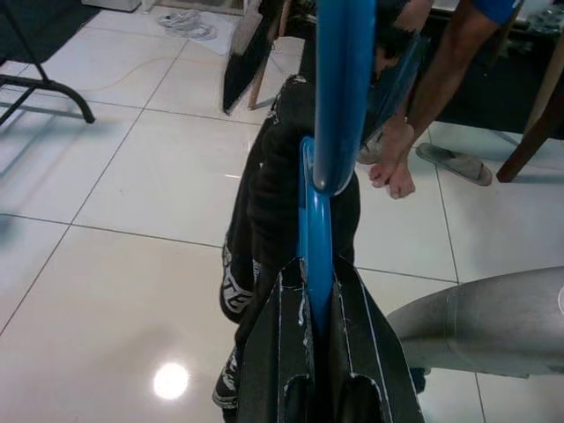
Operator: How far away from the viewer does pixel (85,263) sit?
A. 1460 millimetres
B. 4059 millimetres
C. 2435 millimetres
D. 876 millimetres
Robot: D. 876 millimetres
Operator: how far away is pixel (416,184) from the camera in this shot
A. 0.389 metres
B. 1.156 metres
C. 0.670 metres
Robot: B. 1.156 metres
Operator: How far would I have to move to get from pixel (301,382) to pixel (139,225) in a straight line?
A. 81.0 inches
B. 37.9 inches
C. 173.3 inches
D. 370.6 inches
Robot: B. 37.9 inches
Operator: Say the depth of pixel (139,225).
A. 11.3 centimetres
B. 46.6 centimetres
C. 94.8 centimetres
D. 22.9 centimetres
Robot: C. 94.8 centimetres
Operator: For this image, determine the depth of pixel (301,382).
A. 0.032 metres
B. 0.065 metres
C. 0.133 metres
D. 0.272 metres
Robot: B. 0.065 metres
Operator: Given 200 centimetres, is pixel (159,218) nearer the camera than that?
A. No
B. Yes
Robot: B. Yes
